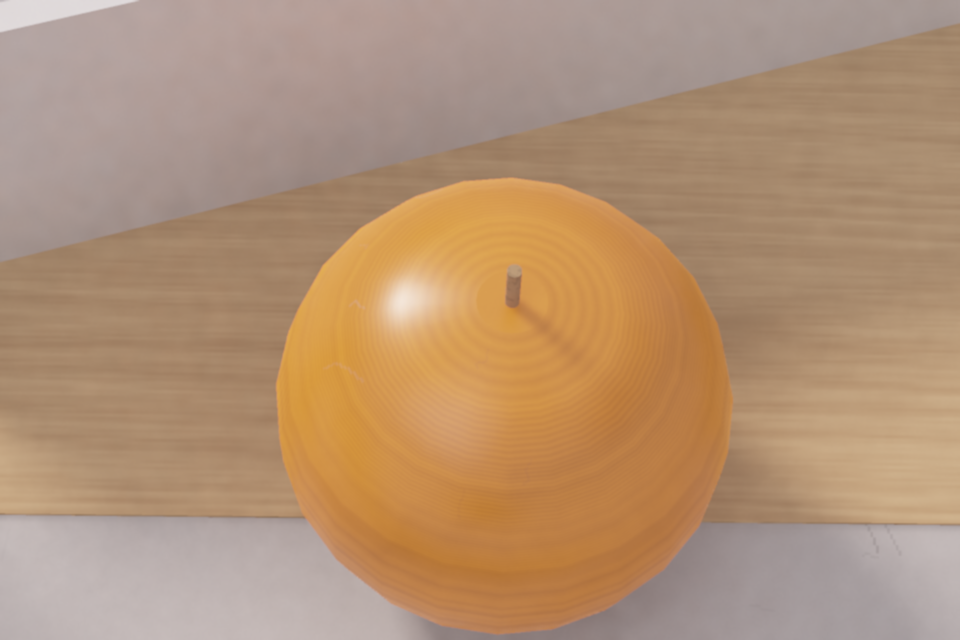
Estimate the true distance between point (722, 491) and point (308, 462).

9.9cm.

Need depth of point (672, 353) from the camera.

31.3cm.

Looking at this photo, what's the depth of point (59, 120)?

36.3cm.

depth check: point (685, 452) vs point (773, 280), which is farther

Point (773, 280).

